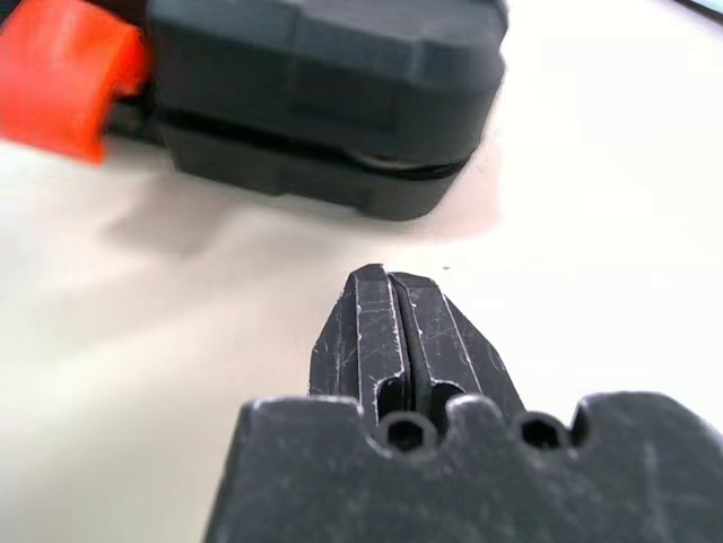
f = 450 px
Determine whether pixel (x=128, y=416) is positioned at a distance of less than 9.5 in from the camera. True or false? true
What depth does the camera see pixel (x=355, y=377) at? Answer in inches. around 2.5 in
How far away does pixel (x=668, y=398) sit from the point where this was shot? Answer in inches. around 2.1 in
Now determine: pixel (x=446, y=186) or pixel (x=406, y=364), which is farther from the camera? pixel (x=446, y=186)
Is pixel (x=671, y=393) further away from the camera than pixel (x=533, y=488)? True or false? true
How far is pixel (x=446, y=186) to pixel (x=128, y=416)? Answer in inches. around 4.6 in
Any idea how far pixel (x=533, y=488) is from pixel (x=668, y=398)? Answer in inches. around 0.9 in
